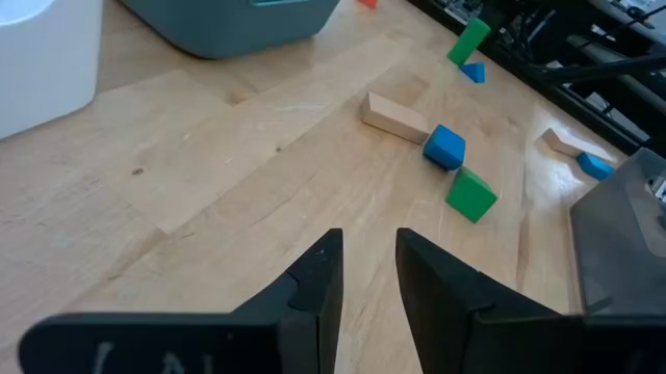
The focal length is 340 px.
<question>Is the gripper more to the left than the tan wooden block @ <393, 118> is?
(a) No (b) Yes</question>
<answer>(b) Yes</answer>
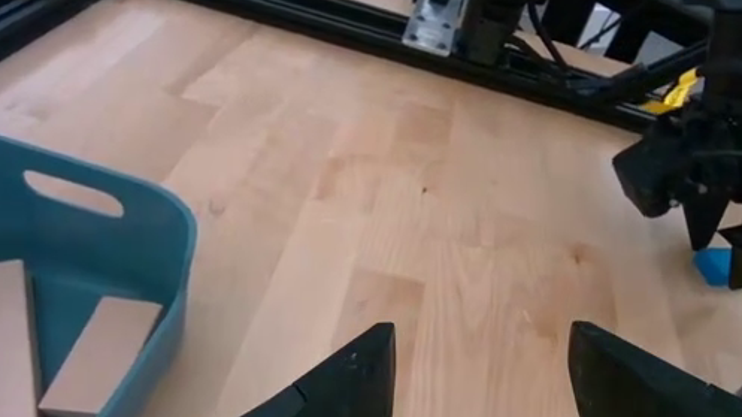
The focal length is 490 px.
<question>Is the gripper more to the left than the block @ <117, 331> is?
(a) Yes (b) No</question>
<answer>(b) No</answer>
